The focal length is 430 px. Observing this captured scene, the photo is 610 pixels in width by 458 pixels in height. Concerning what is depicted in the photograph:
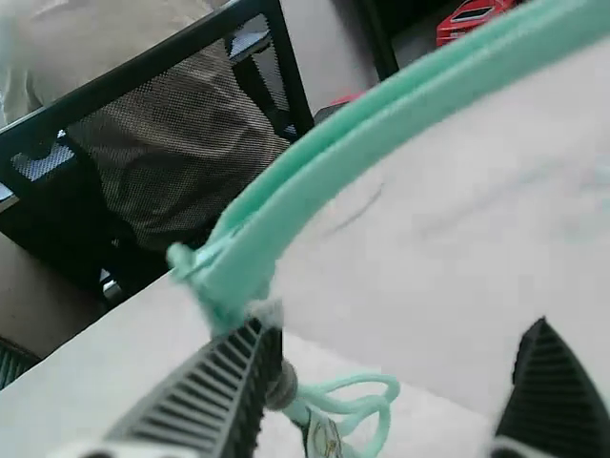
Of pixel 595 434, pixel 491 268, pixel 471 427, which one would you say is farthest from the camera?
pixel 491 268

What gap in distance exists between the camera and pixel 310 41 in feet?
6.886

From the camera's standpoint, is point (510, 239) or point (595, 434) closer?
point (595, 434)

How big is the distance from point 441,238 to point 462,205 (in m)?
0.040

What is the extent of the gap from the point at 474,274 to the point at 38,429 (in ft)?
1.273

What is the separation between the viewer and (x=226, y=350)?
101mm

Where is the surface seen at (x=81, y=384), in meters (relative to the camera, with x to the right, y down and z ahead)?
(-0.208, 0.143, 0.400)

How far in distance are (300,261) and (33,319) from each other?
0.905 metres

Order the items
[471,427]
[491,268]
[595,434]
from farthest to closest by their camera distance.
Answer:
[491,268], [471,427], [595,434]

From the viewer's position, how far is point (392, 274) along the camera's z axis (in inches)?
13.15

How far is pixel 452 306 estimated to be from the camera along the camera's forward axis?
0.945 ft

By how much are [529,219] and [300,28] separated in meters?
1.991

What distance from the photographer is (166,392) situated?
0.089 m

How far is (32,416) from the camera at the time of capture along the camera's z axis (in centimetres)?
39.6

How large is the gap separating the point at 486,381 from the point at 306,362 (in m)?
0.119

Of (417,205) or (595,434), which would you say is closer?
(595,434)

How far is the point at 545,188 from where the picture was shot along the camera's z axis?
33.2 cm

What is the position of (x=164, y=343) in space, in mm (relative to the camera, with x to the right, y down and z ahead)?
(-129, 103, 392)

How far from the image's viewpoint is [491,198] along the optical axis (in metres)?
0.351

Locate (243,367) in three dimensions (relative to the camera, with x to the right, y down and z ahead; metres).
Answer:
(-0.014, 0.032, 0.099)

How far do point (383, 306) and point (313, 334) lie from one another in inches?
2.23

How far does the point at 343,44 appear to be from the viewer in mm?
2185

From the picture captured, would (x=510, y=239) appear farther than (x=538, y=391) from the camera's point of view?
Yes
